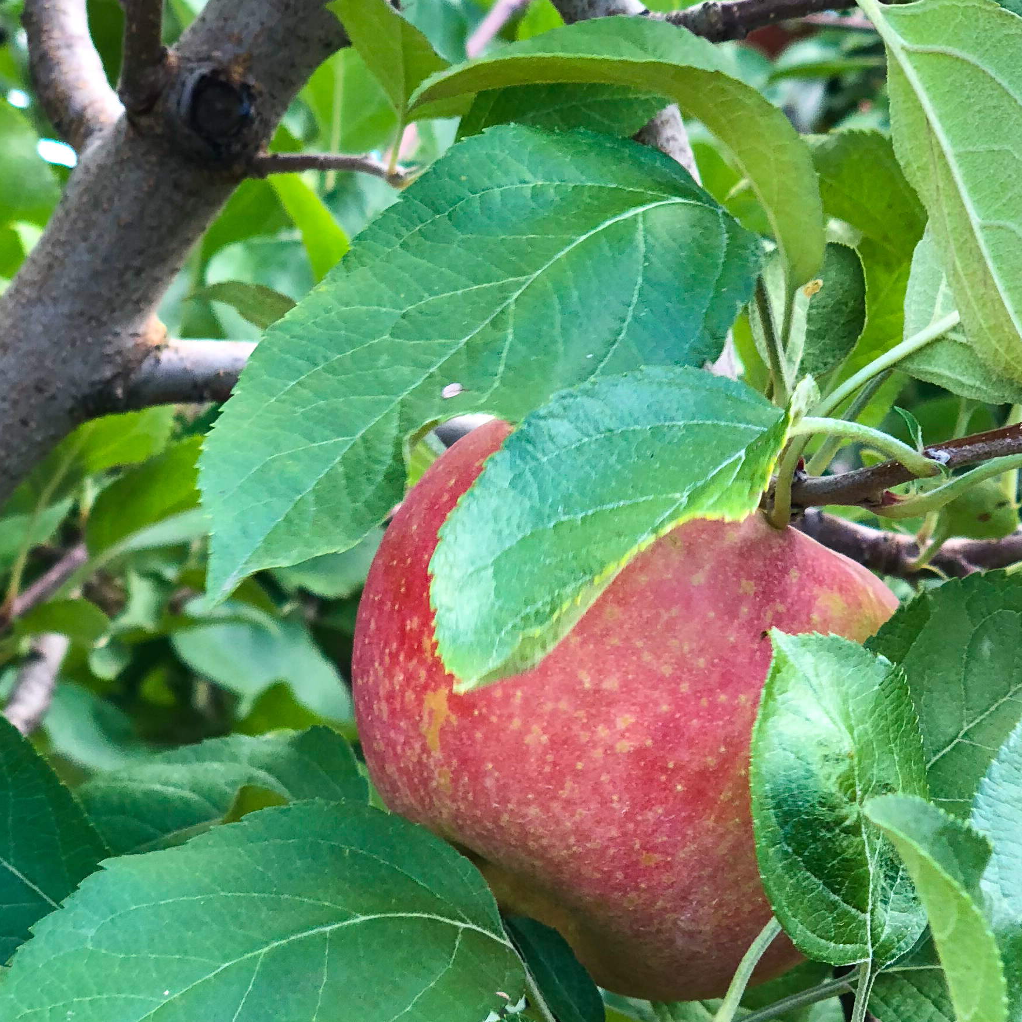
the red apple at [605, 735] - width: 7 cm
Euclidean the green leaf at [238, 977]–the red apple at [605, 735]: 6 cm
